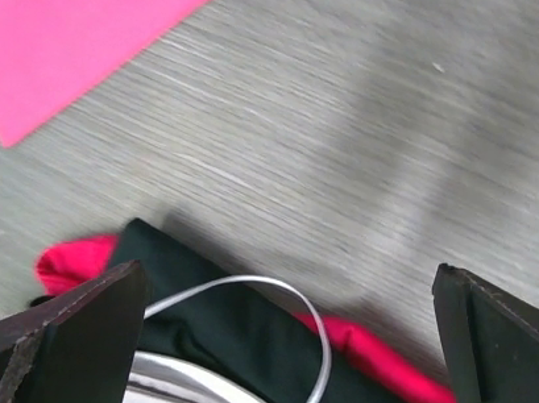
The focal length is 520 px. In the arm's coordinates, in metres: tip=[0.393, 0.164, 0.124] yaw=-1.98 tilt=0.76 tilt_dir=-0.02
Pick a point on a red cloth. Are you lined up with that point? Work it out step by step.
Red cloth: at (67, 264)
Spot straight below the gripper: (369, 216)
Offset right in the picture ~ -0.177 m
Offset up in the picture ~ -0.039 m
Picture right, in the arm's axes = (cos(yaw), sin(yaw)) = (cos(-1.98), sin(-1.98)) = (-0.398, -0.917)
Picture up, in the arm's axes = (-sin(yaw), cos(yaw)) = (0.917, -0.398)
Move = offset right * picture right + offset up * picture up = -0.177 * (-0.398, -0.917) + (-0.039) * (0.917, -0.398) = (0.035, 0.178) m
Target = tip + move = (0.393, 0.164) + (0.035, 0.178) = (0.428, 0.342) m
Distance to move = sqrt(0.035**2 + 0.178**2) = 0.181 m
Lined up (within 0.02 m)? 0.181 >= 0.02, so no
